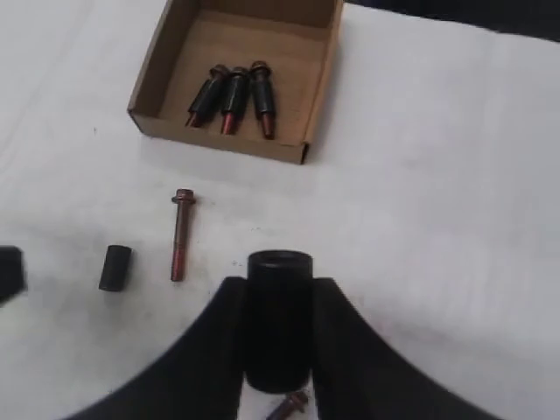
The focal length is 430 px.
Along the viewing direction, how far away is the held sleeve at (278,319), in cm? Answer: Its depth is about 10.6 cm.
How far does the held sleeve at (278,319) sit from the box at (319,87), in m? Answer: The distance is about 0.284 m.
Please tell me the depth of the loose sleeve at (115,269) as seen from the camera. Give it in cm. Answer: That's 33.3 cm.
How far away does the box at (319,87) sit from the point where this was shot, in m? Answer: I'd estimate 0.362 m.
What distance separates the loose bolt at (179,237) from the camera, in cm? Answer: The depth is 34.8 cm.
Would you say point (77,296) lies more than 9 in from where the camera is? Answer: yep
